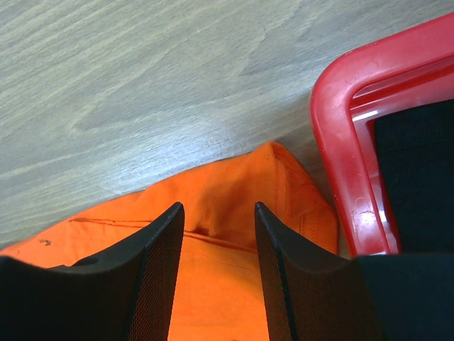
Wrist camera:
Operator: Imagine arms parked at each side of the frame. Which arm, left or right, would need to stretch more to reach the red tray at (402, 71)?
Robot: left
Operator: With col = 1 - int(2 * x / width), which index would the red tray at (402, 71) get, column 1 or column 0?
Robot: column 0
